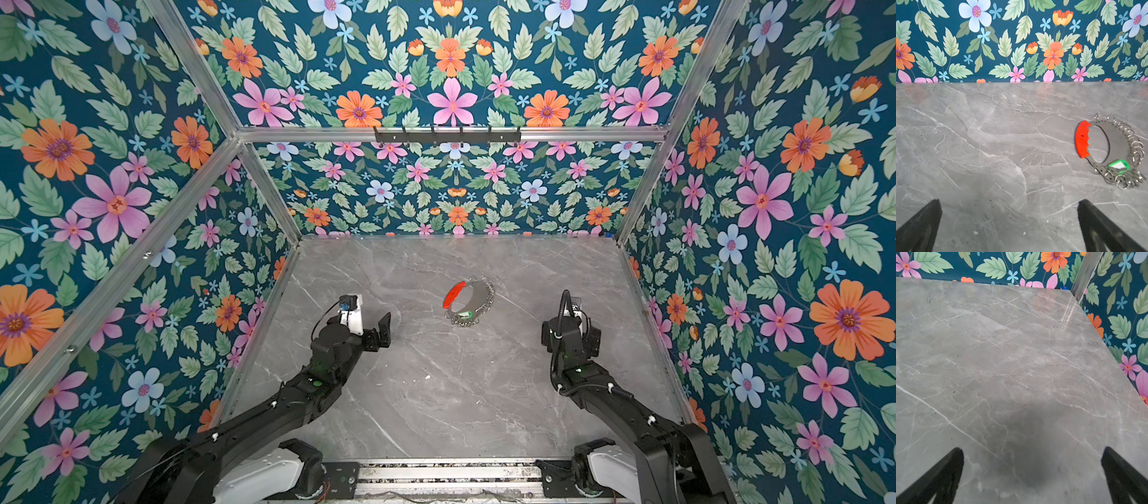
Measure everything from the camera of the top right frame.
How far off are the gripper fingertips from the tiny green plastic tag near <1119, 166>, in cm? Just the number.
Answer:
29.2
